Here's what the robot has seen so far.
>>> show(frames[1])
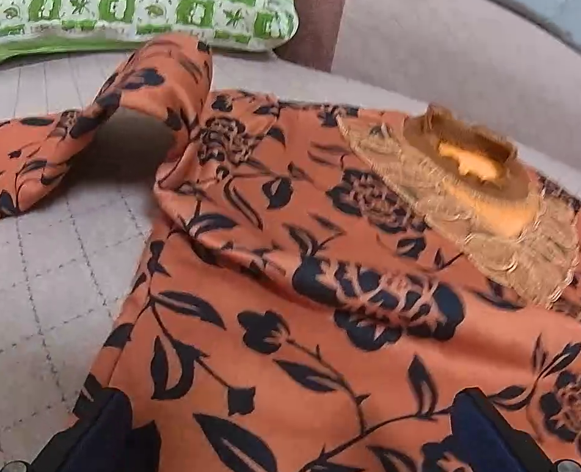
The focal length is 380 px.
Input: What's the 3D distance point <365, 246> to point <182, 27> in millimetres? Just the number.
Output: 383
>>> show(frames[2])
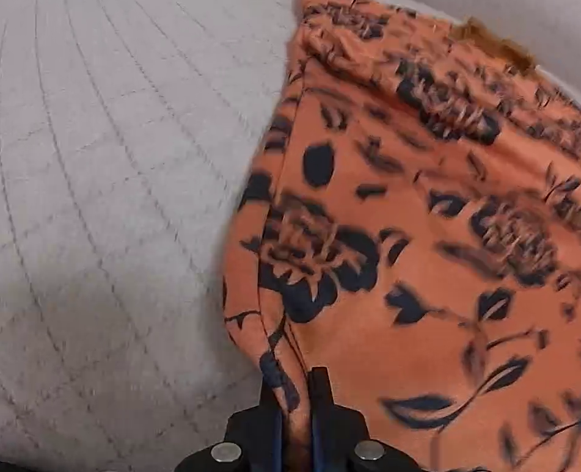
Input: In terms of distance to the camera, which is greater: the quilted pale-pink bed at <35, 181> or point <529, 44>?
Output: point <529, 44>
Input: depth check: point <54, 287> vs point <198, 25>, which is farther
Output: point <198, 25>
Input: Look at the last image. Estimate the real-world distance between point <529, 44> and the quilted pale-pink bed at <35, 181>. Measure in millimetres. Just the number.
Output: 772
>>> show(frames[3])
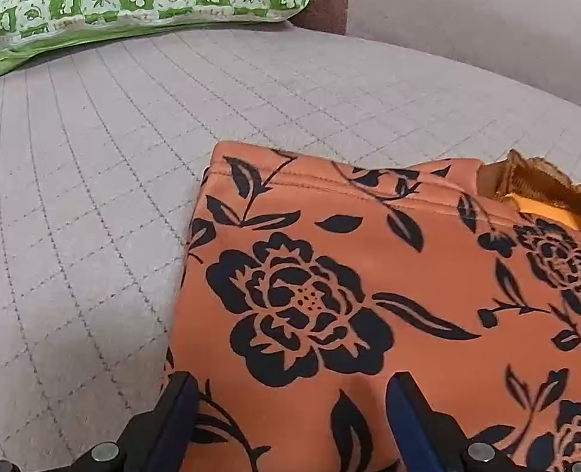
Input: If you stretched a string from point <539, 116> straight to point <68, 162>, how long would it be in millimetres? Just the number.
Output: 526
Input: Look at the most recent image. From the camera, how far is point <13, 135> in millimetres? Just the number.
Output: 276
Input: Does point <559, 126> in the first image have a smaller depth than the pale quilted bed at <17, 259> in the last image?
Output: no
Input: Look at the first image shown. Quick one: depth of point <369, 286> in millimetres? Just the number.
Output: 162
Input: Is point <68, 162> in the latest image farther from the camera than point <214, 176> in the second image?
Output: yes
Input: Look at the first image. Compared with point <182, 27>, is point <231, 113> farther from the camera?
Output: no
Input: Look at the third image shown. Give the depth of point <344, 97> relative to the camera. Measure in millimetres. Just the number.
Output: 339
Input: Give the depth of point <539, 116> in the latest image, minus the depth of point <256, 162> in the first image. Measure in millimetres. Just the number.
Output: 149
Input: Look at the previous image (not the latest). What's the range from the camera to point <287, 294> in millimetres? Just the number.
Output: 141
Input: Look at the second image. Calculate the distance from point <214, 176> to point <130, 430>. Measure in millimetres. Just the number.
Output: 125
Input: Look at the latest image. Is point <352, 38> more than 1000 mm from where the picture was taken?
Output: no
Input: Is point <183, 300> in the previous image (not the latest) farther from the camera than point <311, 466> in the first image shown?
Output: yes
